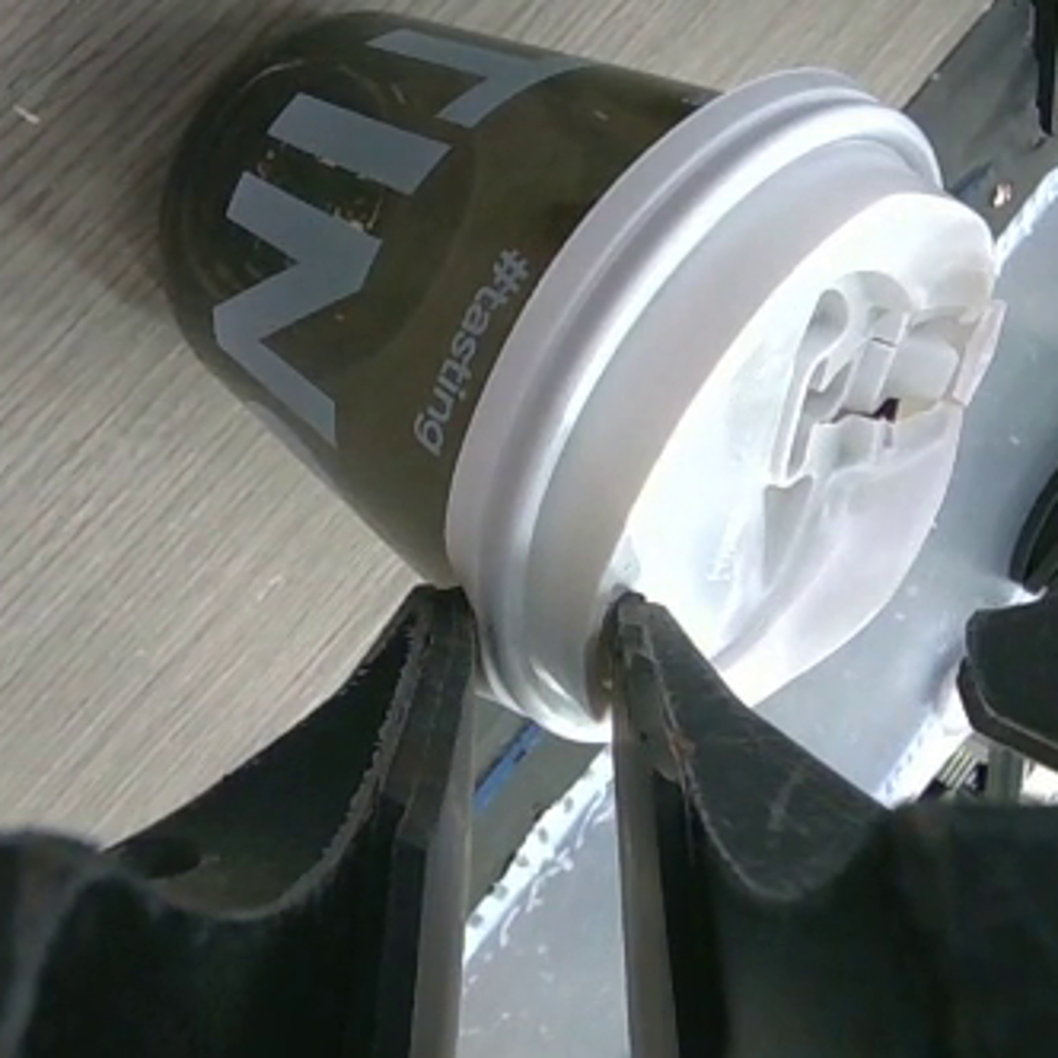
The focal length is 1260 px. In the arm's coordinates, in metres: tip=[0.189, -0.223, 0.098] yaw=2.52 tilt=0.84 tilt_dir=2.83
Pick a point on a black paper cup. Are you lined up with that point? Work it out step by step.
Black paper cup: at (380, 278)
Going straight down, the gripper lands at: (129, 344)
Offset right in the image: about 0.002 m
Offset up in the image: about 0.033 m
Image right, in the arm's axes = (cos(yaw), sin(yaw)) = (cos(2.52), sin(2.52)) = (-0.813, 0.582)
Image up, in the arm's axes = (-sin(yaw), cos(yaw)) = (-0.582, -0.813)
Move = offset right * image right + offset up * image up = 0.002 * (-0.813, 0.582) + 0.033 * (-0.582, -0.813) = (-0.021, -0.026) m
Target = tip + move = (0.189, -0.223) + (-0.021, -0.026) = (0.168, -0.249) m
Length of the move = sqrt((-0.021)^2 + (-0.026)^2) = 0.033 m
Lined up (within 0.02 m)? 0.033 >= 0.02, so no
